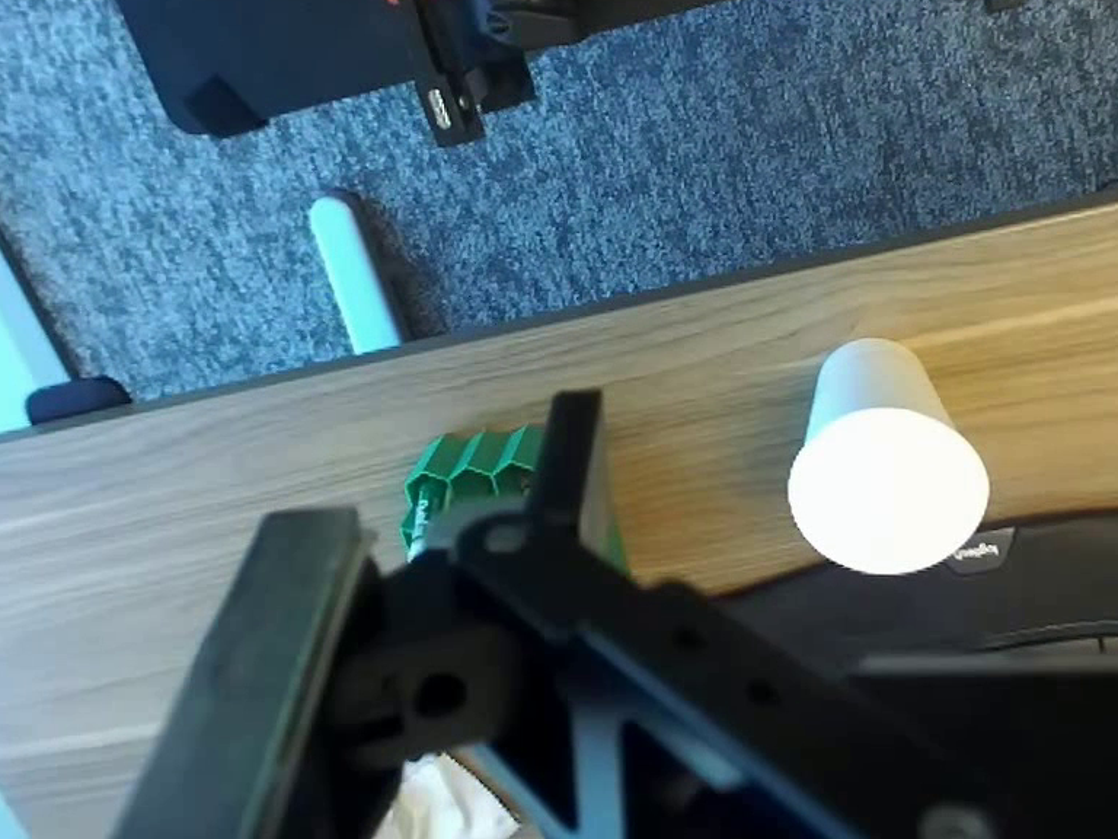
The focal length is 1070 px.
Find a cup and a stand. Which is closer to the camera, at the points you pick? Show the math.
Cup: at (885, 482), depth ~ 48.6 cm
Stand: at (476, 462), depth ~ 59.0 cm
Comparison: 48.6 < 59.0
Closer: cup
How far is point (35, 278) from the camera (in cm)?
144.2
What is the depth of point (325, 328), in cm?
143.9
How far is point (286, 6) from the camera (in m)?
0.518
